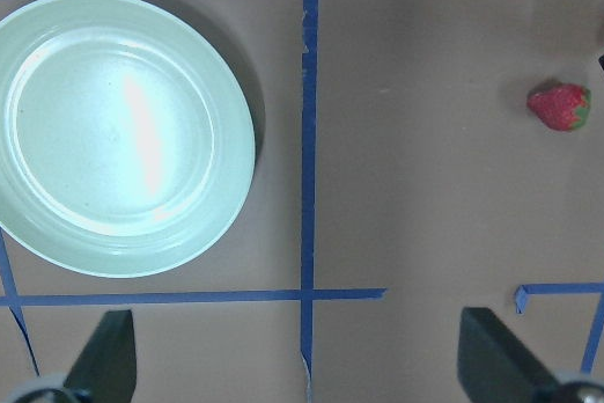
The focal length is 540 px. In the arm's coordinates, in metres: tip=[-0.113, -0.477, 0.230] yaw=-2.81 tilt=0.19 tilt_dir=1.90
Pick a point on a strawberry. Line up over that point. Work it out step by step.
Strawberry: at (560, 105)
Going straight down, the gripper lands at: (280, 118)
Error right in the image ≈ 0.175 m
Error up in the image ≈ 0.012 m
Image right, in the arm's axes = (cos(yaw), sin(yaw)) = (cos(-2.81), sin(-2.81)) = (-0.946, -0.326)
Image up, in the arm's axes = (-sin(yaw), cos(yaw)) = (0.326, -0.946)
Move = error right × image right + error up × image up = 0.175 × (-0.946, -0.326) + 0.012 × (0.326, -0.946) = (-0.162, -0.068) m
Target = tip + move = (-0.113, -0.477) + (-0.162, -0.068) = (-0.275, -0.545) m
Distance to move = √((-0.162)² + (-0.068)²) = 0.176 m
Lined up already (within 0.02 m)? 0.176 ≥ 0.02, so no
